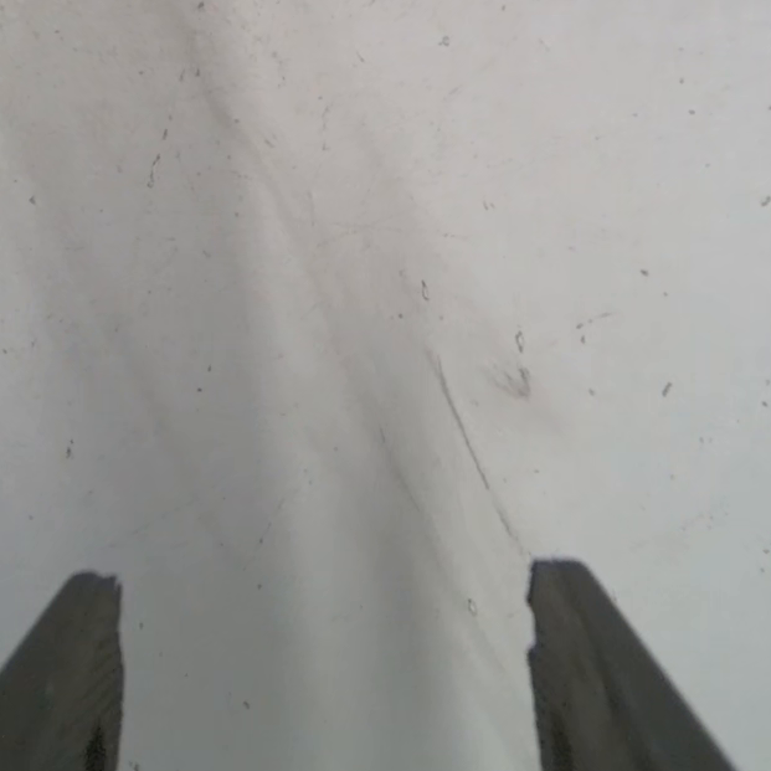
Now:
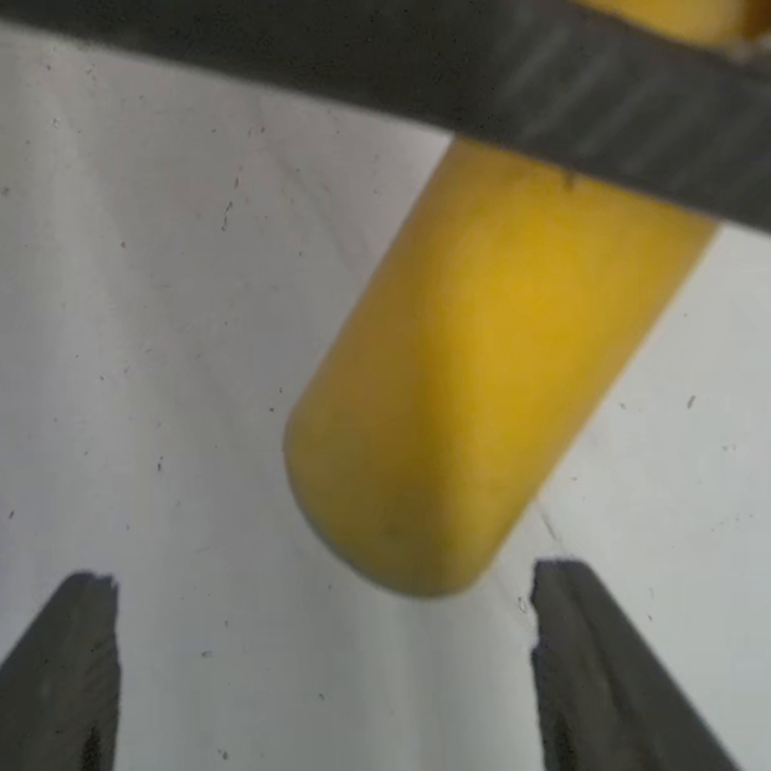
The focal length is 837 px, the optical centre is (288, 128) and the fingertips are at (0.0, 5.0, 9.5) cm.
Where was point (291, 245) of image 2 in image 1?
[227, 205]
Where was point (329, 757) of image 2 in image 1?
out of view
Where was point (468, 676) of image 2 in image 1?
[409, 683]
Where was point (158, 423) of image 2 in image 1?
[69, 403]
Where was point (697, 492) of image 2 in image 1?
[669, 487]
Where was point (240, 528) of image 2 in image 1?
[160, 521]
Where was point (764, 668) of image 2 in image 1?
[732, 675]
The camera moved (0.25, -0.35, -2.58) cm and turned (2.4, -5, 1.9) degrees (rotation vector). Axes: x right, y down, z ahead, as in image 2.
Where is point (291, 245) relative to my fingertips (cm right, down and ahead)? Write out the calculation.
In image 1: (227, 205)
Lens distortion: small
Without the rotation = (227, 205) rotated by (-2.4, 5, -1.9) degrees = (303, 241)
Shift in x = 303 - 291 = 12 px
Pixels from centre = 303 - 288 = 15 px
Depth = (focal length · move right - pixels from centre · move ahead) / shift = (837 · 0.25 - 15 · (-2.58)) / 12 = (209.25 - (-38.7)) / 12 = 247.95 / 12 = 20.7 cm
Right of the camera ≈ 0.1 cm
Down from the camera ≈ 2.7 cm
From the fingertips = (right, down, depth) - fingertips = (0.1, 2.7, 20.7) - (0.0, 5.0, 9.5) = (0.1, -2.3, 11.2) cm
Is that point where the fingertips would close? no
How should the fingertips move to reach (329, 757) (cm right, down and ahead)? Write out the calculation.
In image 1: out of view, so can't triangulate
Estimated depth ≈ 20.4 cm
Right of the camera ≈ 1.0 cm
Down from the camera ≈ 14.4 cm
From the fingertips = (right, down, depth) - fingertips = (1.0, 14.4, 20.4) - (0.0, 5.0, 9.5) = (1.0, 9.4, 10.9) cm
Is that point where the fingertips would close? no
